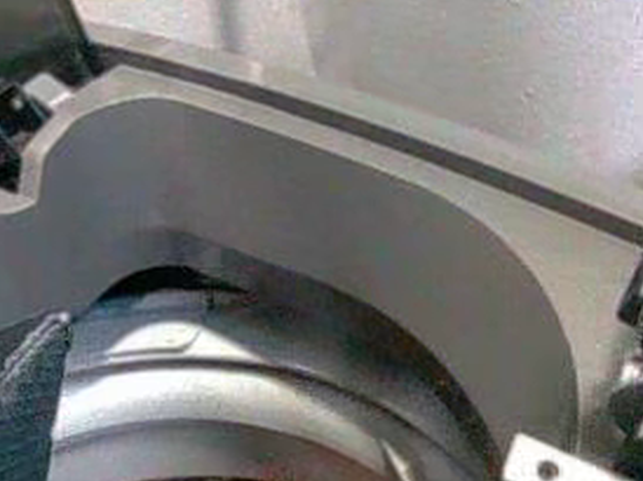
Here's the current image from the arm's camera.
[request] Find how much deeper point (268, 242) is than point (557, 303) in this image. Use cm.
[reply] around 9.2 cm
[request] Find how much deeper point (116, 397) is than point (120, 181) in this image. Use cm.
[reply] around 6.2 cm
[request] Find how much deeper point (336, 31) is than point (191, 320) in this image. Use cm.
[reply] around 33.2 cm
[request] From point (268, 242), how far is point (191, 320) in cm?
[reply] around 8.2 cm
